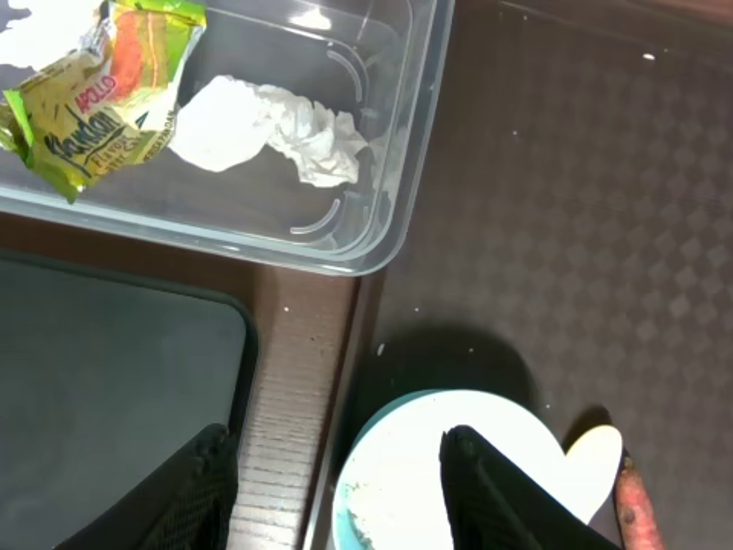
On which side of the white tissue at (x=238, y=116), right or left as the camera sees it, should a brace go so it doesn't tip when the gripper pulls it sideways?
Right.

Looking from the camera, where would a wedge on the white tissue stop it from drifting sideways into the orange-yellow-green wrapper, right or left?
Left.

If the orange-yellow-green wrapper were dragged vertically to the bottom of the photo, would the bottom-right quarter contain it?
No.

